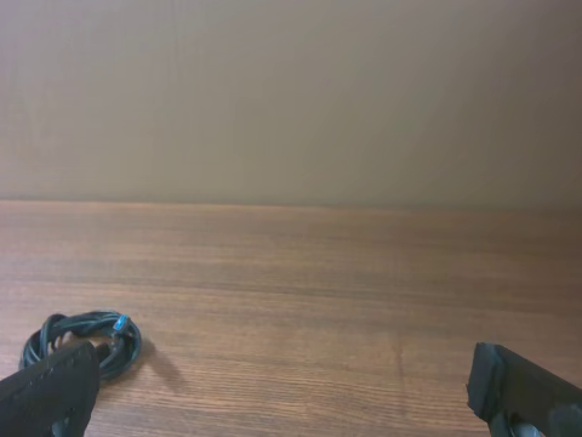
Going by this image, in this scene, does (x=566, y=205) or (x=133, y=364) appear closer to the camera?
(x=133, y=364)

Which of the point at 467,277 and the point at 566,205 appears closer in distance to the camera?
the point at 467,277

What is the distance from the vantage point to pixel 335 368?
330mm

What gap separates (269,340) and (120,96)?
446 millimetres

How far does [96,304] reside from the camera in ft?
1.36

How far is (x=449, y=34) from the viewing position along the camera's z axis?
0.52m

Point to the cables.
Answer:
(86, 322)

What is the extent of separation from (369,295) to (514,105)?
1.181 ft

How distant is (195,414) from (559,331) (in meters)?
0.33

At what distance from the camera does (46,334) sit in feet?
1.10

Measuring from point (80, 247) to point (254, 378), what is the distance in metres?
0.34

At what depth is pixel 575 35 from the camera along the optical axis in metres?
0.50

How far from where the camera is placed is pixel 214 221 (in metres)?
0.59

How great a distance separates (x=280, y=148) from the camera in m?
0.61

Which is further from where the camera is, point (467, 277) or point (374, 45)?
point (374, 45)

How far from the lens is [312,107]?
576 millimetres

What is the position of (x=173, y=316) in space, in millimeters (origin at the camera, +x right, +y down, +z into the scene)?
(-118, 98, 394)

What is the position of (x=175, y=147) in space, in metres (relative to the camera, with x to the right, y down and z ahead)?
(-0.184, -0.113, 0.623)
